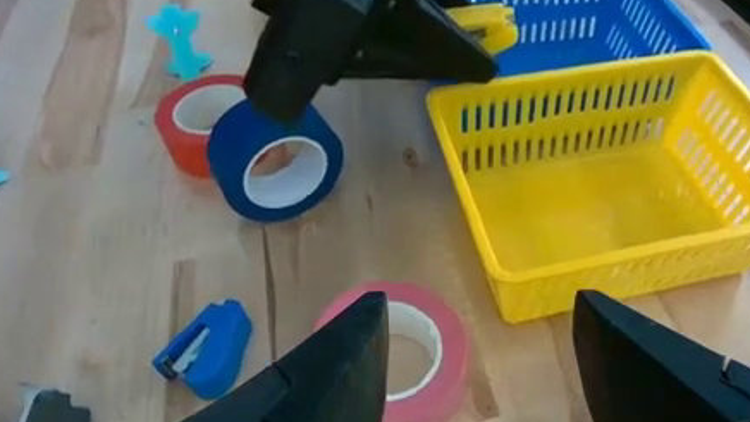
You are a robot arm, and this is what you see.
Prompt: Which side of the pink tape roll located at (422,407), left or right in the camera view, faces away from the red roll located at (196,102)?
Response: right

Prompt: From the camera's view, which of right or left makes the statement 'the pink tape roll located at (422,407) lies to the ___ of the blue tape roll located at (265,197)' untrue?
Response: left

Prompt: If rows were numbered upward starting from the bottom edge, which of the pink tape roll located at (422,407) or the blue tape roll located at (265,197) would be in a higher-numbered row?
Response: the blue tape roll

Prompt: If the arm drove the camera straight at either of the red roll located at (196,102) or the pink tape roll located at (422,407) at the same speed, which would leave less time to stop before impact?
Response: the pink tape roll

